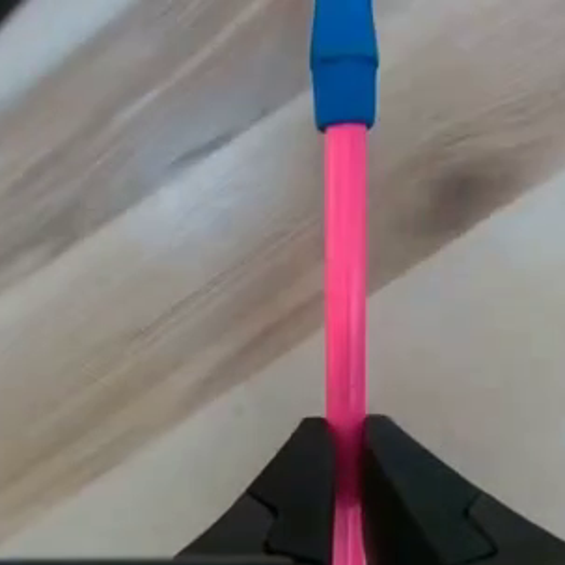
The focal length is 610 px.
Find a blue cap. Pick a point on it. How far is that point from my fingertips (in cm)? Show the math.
Where the fingertips would meet: pixel (351, 447), depth ≈ 11.0 cm
Blue cap: pixel (338, 109), depth ≈ 10.0 cm
Ahead = object depth - fingertip depth = 10.0 - 11.0 = -1.0 cm
Right of the fingertips ≈ -0.3 cm
Down from the fingertips ≈ -5.8 cm
Total distance = sqrt(ahead^2 + right^2 + down^2) = sqrt((-1.0)^2 + (-0.3)^2 + (-5.8)^2) = 5.9 cm
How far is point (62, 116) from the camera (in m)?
0.130
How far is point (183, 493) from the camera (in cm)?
13.2
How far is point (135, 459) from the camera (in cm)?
13.2
